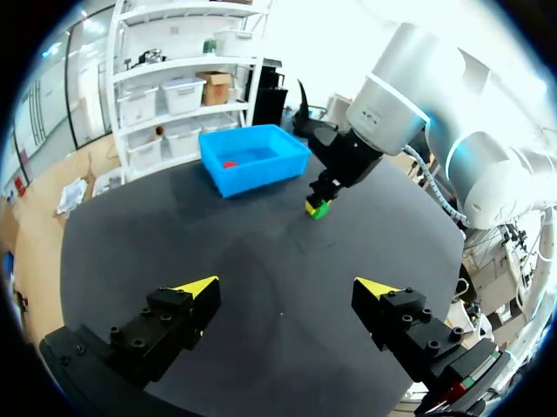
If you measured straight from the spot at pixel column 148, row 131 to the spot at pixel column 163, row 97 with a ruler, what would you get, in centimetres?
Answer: 29.6 centimetres
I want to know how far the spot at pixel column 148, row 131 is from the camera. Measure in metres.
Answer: 1.050 metres
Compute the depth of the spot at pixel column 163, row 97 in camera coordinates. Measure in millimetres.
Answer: 980 millimetres
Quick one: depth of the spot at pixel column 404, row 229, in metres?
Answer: 0.423 metres
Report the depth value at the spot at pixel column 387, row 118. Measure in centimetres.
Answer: 16.4 centimetres
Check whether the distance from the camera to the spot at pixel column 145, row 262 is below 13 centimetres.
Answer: no
